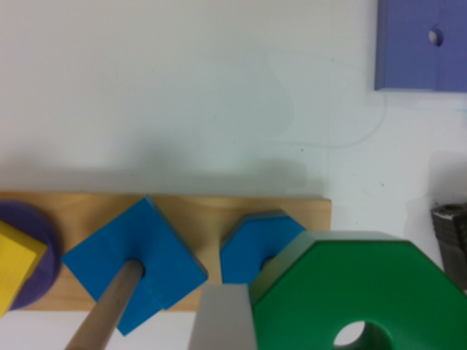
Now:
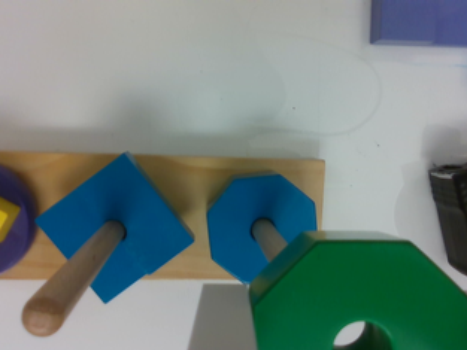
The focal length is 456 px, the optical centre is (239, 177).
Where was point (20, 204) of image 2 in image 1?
[47, 242]
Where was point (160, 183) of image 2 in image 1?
[176, 222]
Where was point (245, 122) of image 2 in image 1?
[256, 163]
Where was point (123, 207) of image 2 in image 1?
[142, 247]
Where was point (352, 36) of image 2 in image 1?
[357, 83]
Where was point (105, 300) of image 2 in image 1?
[124, 332]
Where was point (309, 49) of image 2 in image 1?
[316, 95]
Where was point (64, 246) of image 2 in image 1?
[88, 283]
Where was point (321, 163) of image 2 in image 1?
[328, 202]
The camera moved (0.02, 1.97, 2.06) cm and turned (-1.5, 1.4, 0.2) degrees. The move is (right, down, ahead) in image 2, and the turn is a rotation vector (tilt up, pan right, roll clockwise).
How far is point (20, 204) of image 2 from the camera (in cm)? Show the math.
In image 1: (47, 242)
Lens distortion: small
Corrected for the turn = (47, 242) rotated by (1.5, -1.4, -0.2) degrees = (35, 231)
Parallax in y = 231 - 204 = 27 px
Pixels from centre = 231 - 177 = 54 px
Depth = (focal length * move down - pixels from centre * move ahead) / parallax = (456 * 1.97 - 54 * 2.06) / 27 = (898.32 - 111.24) / 27 = 787.08 / 27 = 29.2 cm
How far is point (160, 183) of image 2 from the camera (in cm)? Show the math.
In image 1: (176, 222)
Lens distortion: small
Corrected for the turn = (176, 222) rotated by (1.5, -1.4, -0.2) degrees = (165, 210)
Parallax in y = 210 - 183 = 27 px
Pixels from centre = 210 - 177 = 33 px
Depth = (focal length * move down - pixels from centre * move ahead) / parallax = (456 * 1.97 - 33 * 2.06) / 27 = (898.32 - 67.98) / 27 = 830.34 / 27 = 30.8 cm
